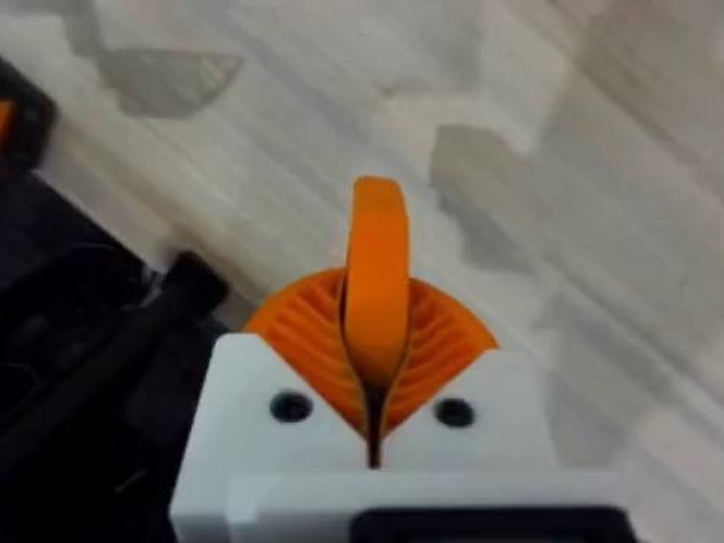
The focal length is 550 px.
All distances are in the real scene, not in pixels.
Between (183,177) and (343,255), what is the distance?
0.420 ft

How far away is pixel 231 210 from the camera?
39.3 centimetres

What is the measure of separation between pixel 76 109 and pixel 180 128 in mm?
86

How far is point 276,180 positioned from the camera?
37.1 centimetres

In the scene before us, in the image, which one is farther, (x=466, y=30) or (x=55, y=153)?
(x=55, y=153)

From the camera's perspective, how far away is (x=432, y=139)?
0.327m

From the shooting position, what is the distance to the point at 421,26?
0.986 feet

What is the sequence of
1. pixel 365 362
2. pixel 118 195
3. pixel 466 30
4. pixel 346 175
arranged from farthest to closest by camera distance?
pixel 118 195
pixel 346 175
pixel 466 30
pixel 365 362

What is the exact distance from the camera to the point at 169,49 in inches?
13.82

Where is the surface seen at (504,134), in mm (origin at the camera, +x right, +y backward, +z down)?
(81, -313, -78)

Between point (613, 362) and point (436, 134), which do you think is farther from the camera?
point (613, 362)

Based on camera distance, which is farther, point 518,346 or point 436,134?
point 518,346

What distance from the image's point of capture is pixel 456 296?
368 mm

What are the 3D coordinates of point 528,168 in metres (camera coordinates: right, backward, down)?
(0.096, -0.317, -0.060)

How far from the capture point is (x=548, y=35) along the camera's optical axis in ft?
0.932

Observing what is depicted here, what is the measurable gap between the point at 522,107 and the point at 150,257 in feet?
0.981

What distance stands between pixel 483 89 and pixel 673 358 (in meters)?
0.202

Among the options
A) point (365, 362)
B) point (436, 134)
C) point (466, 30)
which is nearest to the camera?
point (365, 362)

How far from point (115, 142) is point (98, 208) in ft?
0.203

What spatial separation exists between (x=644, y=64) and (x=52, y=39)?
37.2 centimetres

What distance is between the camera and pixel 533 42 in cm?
28.8

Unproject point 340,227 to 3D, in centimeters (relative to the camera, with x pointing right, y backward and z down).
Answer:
(-1.5, -37.1, -3.0)

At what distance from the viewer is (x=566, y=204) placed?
0.320 m
